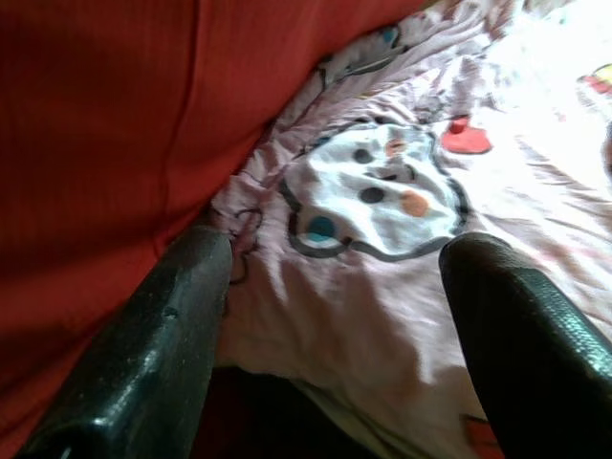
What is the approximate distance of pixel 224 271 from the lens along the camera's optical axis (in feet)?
0.313

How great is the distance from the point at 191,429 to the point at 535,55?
0.624 meters

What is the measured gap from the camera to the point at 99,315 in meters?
0.324

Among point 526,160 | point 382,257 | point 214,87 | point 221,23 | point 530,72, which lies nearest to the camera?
point 221,23

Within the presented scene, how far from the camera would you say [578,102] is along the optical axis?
46.4 centimetres

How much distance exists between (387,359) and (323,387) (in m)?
0.065

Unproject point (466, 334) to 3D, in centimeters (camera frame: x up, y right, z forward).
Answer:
(-2.5, 3.7, 8.9)

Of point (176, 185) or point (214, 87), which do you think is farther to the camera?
point (176, 185)

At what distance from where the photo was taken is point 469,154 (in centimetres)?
39.4

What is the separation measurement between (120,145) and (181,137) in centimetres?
6.1

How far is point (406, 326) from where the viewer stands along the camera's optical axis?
0.901ft

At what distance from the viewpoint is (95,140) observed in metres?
0.202

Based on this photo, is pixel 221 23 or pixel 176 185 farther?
pixel 176 185

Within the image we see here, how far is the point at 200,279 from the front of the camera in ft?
0.246

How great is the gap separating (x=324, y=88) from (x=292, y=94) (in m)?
0.082

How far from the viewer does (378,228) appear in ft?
1.060

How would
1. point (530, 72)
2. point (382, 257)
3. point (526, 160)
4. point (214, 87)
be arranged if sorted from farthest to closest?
1. point (530, 72)
2. point (526, 160)
3. point (382, 257)
4. point (214, 87)

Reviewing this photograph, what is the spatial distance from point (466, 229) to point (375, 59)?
0.373m

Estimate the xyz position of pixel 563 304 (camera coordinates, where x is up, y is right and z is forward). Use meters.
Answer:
(-0.013, 0.044, 0.065)

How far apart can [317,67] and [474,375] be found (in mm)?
532

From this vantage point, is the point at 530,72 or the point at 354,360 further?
the point at 530,72

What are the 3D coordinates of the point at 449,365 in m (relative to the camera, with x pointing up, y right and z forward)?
(-0.094, 0.098, 0.259)

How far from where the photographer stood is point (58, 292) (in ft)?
0.885
